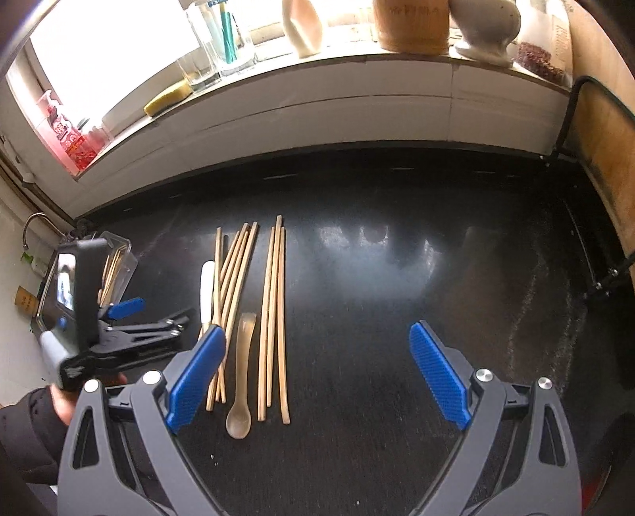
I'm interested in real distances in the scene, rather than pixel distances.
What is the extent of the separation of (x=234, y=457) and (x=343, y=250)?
277mm

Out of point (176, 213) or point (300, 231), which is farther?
point (176, 213)

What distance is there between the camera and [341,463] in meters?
0.171

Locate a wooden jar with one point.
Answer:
[412,24]

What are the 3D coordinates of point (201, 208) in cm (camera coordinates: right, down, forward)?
(-21.3, -9.3, 39.6)

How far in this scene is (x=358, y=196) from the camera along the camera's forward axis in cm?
32.3

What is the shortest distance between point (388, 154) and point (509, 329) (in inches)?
11.05

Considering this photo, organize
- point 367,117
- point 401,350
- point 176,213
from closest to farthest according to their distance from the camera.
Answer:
point 401,350 → point 367,117 → point 176,213

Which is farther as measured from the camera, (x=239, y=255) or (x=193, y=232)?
(x=193, y=232)

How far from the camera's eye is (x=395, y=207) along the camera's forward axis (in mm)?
302

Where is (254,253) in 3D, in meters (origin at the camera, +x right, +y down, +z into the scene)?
(-0.085, -0.009, 0.315)

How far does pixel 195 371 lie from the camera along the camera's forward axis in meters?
0.079

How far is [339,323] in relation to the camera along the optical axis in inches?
9.65

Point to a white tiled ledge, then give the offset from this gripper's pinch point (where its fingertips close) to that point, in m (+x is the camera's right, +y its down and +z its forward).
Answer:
(317, 106), offset (-0.003, -0.242, 0.152)

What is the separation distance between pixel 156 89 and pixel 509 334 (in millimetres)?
673

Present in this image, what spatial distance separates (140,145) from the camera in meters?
0.337

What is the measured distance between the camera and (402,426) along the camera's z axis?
0.589 ft

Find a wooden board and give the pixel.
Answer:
(603, 131)

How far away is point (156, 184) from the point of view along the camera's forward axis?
1.400 feet

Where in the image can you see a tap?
[39,214]

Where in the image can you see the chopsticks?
(274, 310)

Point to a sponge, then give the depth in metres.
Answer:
(166, 97), 0.269 metres

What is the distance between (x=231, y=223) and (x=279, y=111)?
18.2 centimetres
